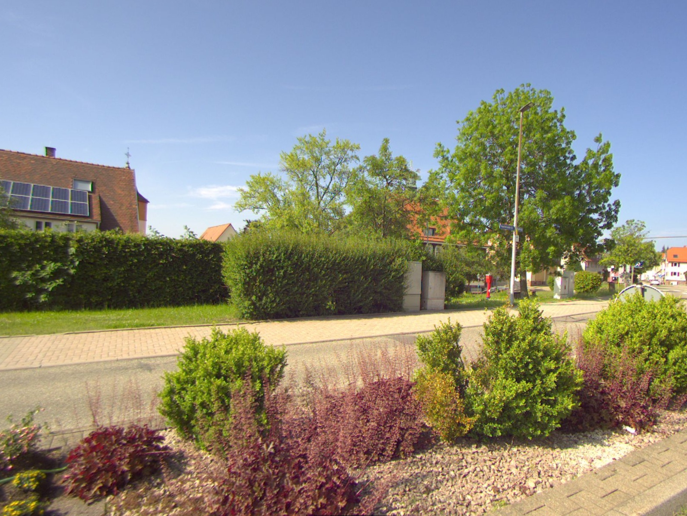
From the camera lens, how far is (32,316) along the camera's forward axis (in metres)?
9.61

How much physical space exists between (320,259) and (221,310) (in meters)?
3.06

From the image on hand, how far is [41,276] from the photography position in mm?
11930

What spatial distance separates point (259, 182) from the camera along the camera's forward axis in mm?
45802

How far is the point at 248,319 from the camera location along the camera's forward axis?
10.2 m

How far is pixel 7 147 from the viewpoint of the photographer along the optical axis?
29221 millimetres

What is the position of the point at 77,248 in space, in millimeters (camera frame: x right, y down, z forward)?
(-7625, -247, 12355)

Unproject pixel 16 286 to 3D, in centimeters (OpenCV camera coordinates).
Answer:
(-878, 73, 1162)

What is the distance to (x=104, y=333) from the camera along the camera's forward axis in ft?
27.6

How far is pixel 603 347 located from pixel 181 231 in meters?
13.6

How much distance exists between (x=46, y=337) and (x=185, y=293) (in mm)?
6046

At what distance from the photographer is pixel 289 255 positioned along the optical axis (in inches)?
422

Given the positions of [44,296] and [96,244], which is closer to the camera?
[44,296]

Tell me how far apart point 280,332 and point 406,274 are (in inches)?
207

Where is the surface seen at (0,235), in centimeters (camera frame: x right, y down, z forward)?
(-911, -57, 1151)

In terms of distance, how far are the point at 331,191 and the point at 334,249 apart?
34506mm

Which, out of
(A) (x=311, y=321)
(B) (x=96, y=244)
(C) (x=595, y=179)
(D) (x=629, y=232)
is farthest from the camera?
(D) (x=629, y=232)

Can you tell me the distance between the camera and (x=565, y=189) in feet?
74.2

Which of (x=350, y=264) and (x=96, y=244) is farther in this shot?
(x=96, y=244)

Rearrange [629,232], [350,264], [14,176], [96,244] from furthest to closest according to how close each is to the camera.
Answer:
1. [629,232]
2. [14,176]
3. [96,244]
4. [350,264]

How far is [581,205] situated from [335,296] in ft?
56.5

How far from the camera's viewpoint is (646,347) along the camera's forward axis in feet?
13.6

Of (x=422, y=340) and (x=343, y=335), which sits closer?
(x=422, y=340)
